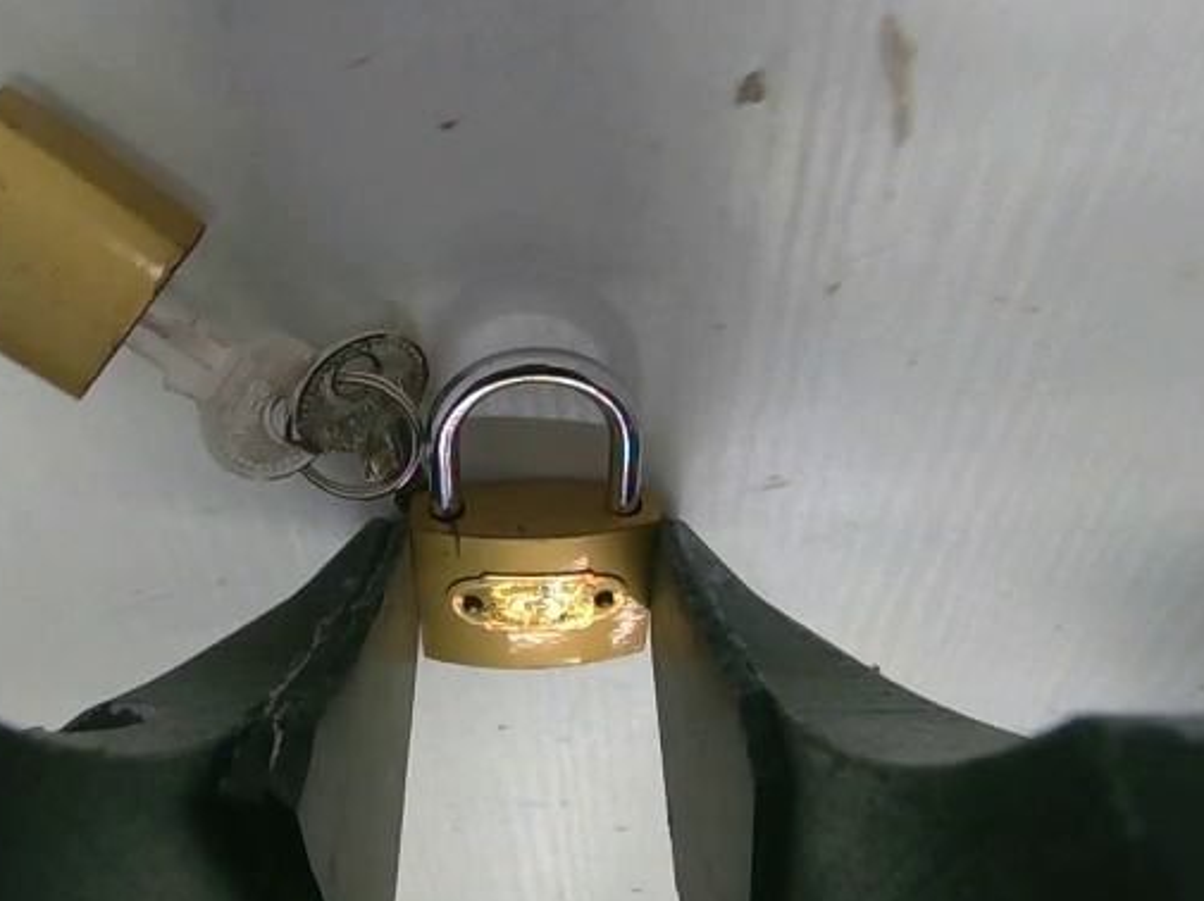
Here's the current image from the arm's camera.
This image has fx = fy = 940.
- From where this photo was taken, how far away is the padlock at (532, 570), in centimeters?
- It's 13.5 cm away.
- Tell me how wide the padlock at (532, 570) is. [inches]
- It measures about 1.4 in.
